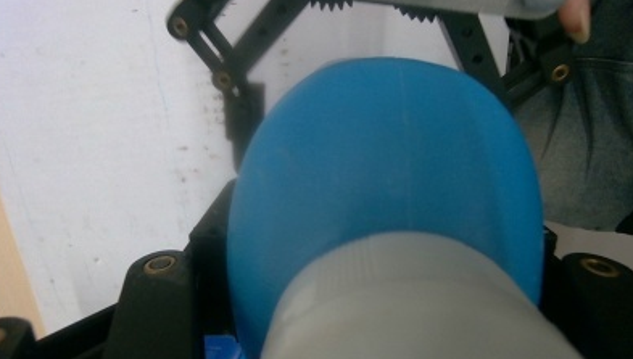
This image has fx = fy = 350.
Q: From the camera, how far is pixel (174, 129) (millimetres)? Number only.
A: 329
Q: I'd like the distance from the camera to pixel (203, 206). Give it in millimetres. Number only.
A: 351
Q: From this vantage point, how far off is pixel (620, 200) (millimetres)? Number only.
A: 394
